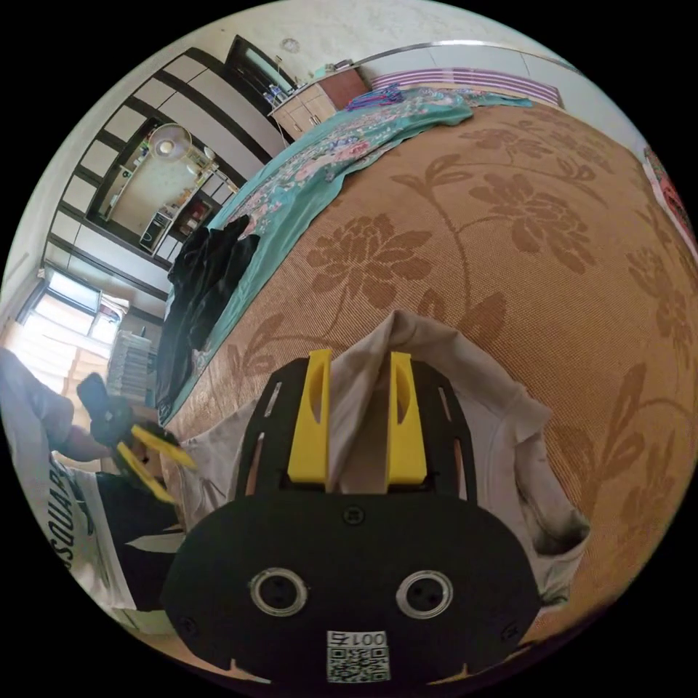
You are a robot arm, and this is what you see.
[request] Give me the range from the camera to the spot at (355, 299). Give it in cm. Round it.
[reply] 32
[request] How far into the scene is the spot at (341, 297), counting from the camera? Give it in cm. Round it.
[reply] 34
[request] Which is closest to the camera between the spot at (195, 205) and the spot at (523, 331)?
[reply] spot at (523, 331)
[request] I'd like the distance from the camera to the spot at (222, 306). Give it in cm. Round it.
[reply] 54
[request] Determine whether the spot at (512, 337) or the spot at (181, 451) is closer to the camera.
[reply] spot at (512, 337)
